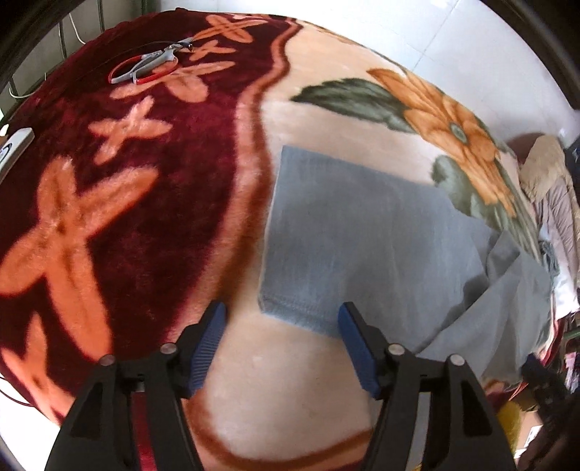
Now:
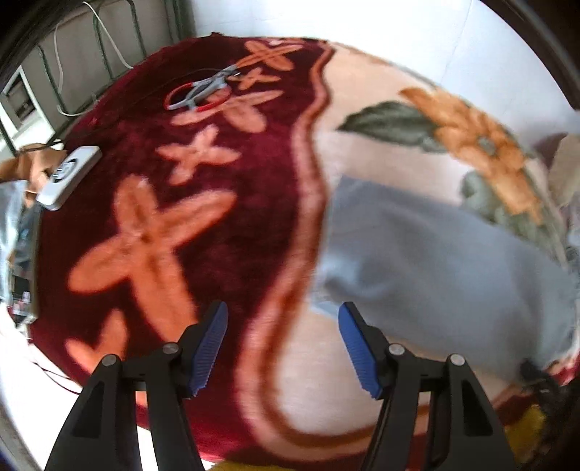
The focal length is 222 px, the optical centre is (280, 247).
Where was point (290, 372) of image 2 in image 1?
[221, 392]
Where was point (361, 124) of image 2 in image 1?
[319, 96]
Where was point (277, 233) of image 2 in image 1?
[201, 217]
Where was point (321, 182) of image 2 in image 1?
[262, 155]
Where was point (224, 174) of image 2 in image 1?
[150, 149]
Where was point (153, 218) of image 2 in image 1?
[70, 204]
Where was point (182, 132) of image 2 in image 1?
[117, 106]
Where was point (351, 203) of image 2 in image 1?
[297, 179]
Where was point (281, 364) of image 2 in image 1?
[211, 382]
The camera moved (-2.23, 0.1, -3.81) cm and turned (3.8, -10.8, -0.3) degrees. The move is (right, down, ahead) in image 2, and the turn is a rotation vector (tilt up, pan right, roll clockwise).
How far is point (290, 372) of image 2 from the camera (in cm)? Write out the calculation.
Same point in image 1: (221, 392)
Lens distortion: too large to triangulate
Depth by eye ≈ 14.1 cm
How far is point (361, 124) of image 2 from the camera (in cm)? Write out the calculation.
Same point in image 1: (319, 96)
Lens distortion: too large to triangulate
Depth by eye ≈ 27.2 cm
